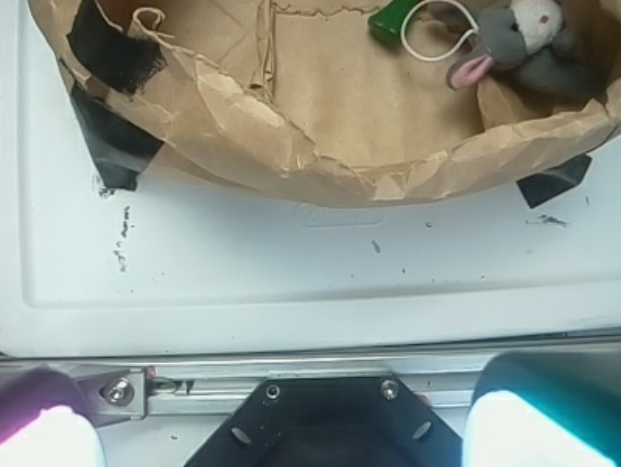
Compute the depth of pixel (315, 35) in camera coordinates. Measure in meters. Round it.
0.27 meters

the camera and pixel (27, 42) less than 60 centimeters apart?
Yes

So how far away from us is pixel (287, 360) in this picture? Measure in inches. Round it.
11 inches

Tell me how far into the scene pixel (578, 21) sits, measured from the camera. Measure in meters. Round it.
0.24 meters

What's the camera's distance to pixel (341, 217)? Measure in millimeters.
280 millimeters

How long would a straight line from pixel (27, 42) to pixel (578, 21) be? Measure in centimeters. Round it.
29 centimeters

